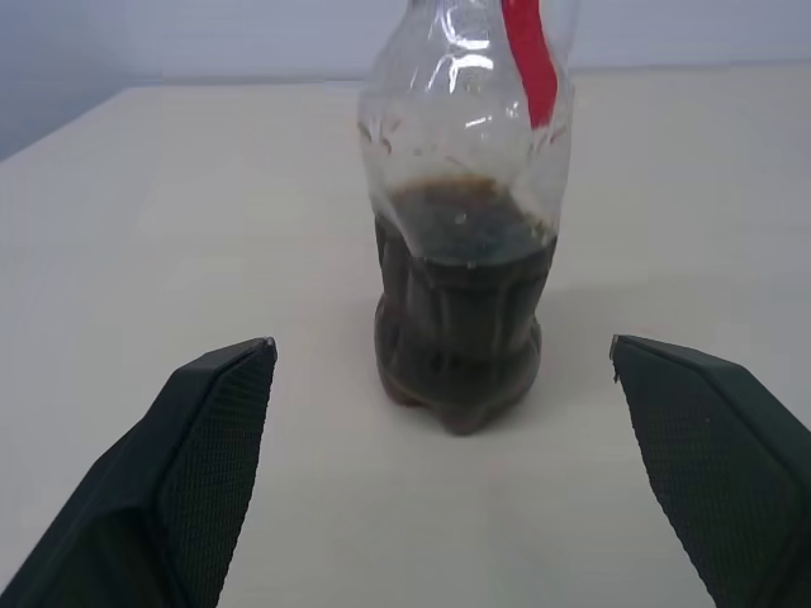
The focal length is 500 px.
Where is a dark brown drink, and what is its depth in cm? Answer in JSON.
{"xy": [458, 332], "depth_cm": 15.2}
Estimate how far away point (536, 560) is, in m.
0.128
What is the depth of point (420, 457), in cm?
16.5
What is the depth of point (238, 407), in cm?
8.0
